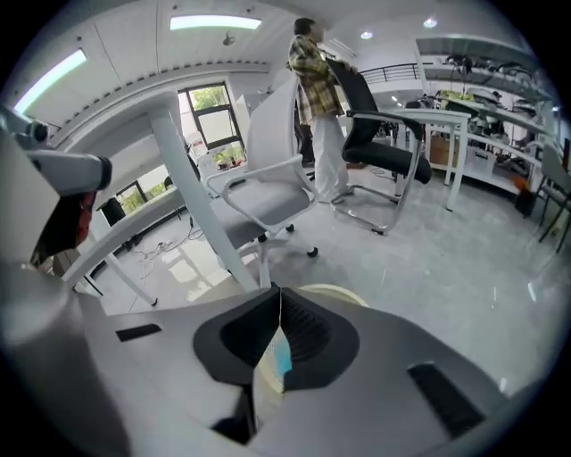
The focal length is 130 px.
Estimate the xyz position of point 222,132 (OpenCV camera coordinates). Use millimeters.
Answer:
(-1484, -2251, 2800)

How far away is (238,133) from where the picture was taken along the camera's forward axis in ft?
9.78

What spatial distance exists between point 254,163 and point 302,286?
0.72 meters

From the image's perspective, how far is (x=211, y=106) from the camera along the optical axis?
2.34 m

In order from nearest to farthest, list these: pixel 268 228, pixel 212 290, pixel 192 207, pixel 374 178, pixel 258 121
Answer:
pixel 192 207 < pixel 268 228 < pixel 258 121 < pixel 212 290 < pixel 374 178

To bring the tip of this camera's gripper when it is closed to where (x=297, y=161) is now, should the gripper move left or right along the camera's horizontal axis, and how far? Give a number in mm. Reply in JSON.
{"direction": "right", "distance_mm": 55}

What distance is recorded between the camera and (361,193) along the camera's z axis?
4.222ft

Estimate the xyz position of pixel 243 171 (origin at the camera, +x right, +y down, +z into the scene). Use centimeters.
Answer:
(-93.0, -121.6, 299.3)

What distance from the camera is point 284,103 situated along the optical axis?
16.72 inches

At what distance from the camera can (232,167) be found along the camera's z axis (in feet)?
10.00

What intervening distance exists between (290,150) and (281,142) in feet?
0.22

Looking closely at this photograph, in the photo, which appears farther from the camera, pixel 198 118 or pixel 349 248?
pixel 198 118

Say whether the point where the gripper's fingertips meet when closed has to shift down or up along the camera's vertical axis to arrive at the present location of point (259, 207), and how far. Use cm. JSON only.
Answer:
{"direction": "up", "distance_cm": 10.9}

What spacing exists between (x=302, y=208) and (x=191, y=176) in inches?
16.63

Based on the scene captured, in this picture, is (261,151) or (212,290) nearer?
(261,151)

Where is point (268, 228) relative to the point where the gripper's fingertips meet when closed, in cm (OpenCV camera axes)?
(-3.9, -3.4, 34.4)

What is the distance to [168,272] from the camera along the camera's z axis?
0.97m

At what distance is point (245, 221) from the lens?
17.23 inches

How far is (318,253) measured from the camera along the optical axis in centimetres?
77.4

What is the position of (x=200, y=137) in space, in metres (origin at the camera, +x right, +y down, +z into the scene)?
(-1.557, -1.636, 2.054)

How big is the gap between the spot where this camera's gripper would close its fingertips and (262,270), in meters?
0.53

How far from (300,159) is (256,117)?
0.51 meters

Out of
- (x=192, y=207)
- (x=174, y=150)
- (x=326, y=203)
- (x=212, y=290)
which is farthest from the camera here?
(x=326, y=203)

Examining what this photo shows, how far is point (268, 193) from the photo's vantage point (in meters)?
0.58

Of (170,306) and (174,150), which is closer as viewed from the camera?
(174,150)

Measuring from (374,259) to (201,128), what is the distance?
3.77 m

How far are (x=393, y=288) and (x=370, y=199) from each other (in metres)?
0.92
